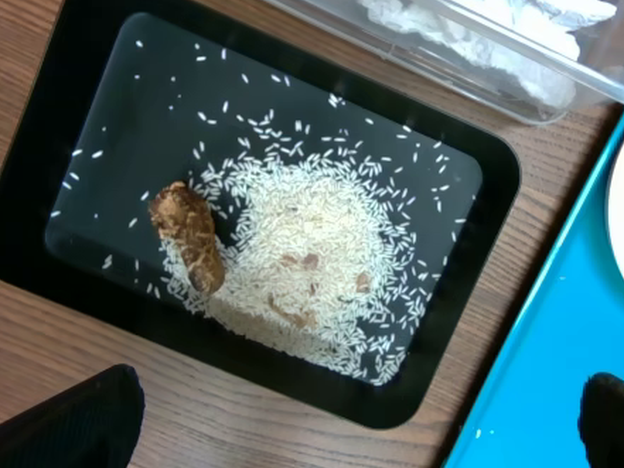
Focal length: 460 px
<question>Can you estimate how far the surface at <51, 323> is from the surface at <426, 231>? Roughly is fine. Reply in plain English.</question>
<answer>Somewhere around 25 cm.</answer>
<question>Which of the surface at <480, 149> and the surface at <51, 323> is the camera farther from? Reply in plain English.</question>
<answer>The farther one is the surface at <51, 323>.</answer>
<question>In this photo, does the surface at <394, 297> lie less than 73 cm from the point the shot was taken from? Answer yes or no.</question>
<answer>Yes</answer>
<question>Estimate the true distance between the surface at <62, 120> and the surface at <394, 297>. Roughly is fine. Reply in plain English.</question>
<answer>approx 23 cm</answer>
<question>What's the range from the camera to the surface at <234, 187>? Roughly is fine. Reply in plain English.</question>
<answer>Somewhere near 30 cm.</answer>
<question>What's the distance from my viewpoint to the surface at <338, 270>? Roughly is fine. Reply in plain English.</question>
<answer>30 cm.</answer>
